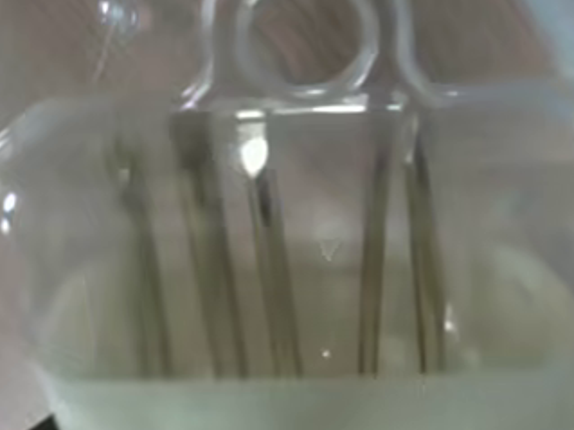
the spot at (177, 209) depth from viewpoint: 17 centimeters
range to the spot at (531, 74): 15 centimeters
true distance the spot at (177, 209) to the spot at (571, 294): 12 centimeters
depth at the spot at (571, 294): 17 centimeters
